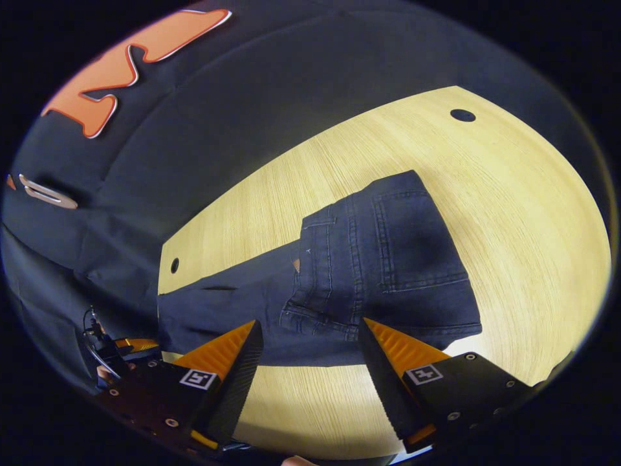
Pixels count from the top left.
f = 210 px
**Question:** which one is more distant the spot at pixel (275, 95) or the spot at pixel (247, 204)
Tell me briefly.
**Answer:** The spot at pixel (247, 204) is more distant.

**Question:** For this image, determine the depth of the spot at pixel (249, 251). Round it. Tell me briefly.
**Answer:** 0.38 m from the camera.

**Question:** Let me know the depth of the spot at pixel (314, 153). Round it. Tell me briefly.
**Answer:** I'd estimate 0.41 m.

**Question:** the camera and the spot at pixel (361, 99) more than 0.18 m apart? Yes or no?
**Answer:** Yes.

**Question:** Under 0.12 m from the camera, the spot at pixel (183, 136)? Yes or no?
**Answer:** No.

